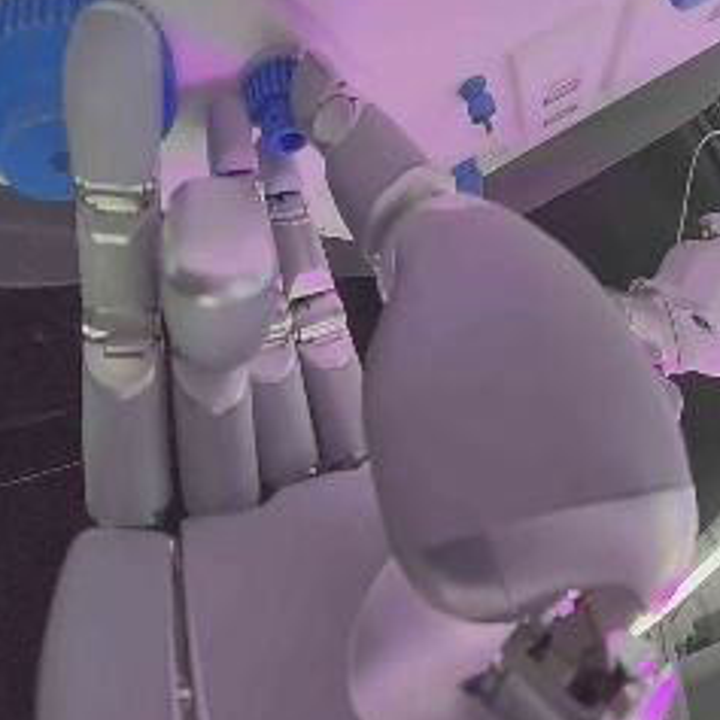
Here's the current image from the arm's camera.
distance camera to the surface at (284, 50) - 10.7 centimeters.
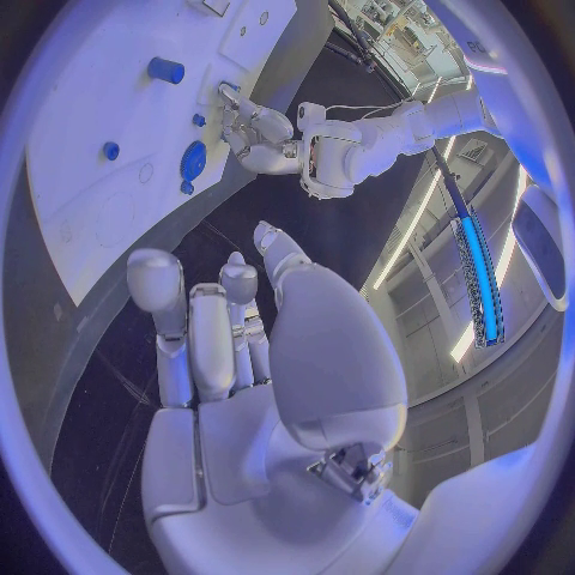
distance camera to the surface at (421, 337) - 190.9 centimeters.
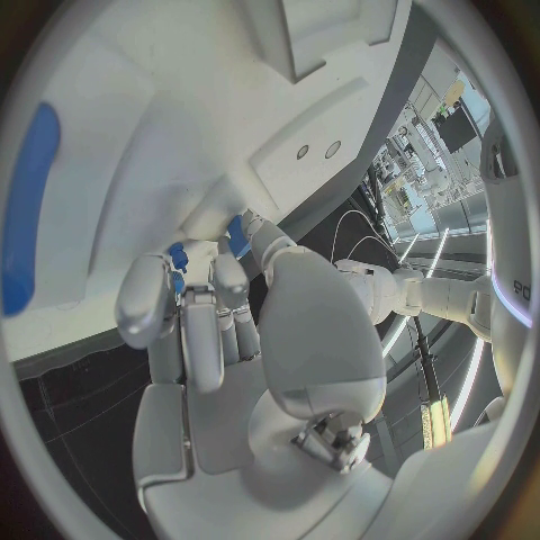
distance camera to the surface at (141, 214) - 6.9 centimeters.
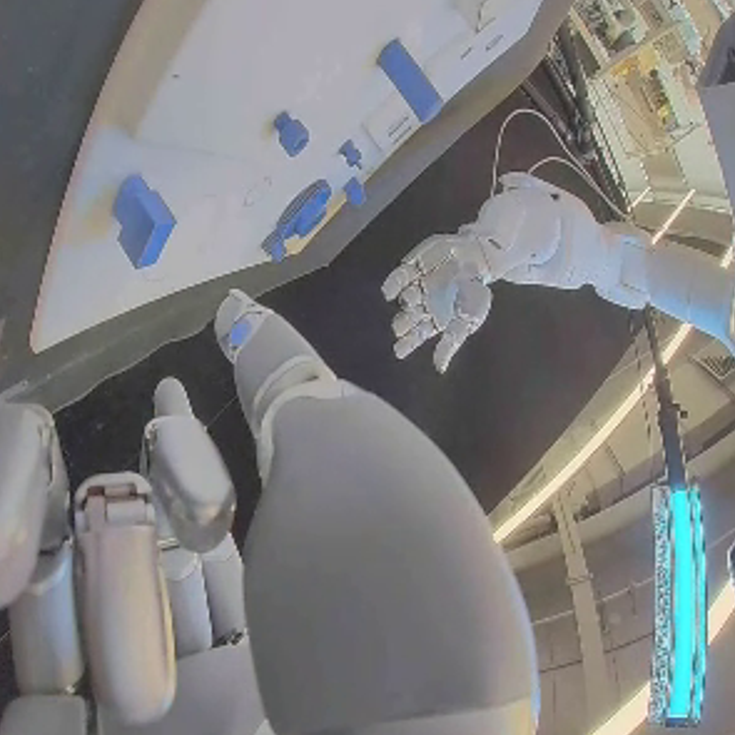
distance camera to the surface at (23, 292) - 9.1 centimeters.
